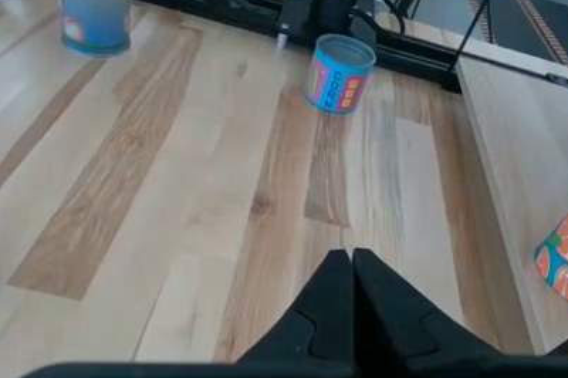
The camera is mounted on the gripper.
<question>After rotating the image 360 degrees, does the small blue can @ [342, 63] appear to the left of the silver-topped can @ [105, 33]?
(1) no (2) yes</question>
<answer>(1)</answer>
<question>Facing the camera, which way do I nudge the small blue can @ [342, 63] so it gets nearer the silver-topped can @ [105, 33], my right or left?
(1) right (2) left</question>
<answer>(1)</answer>
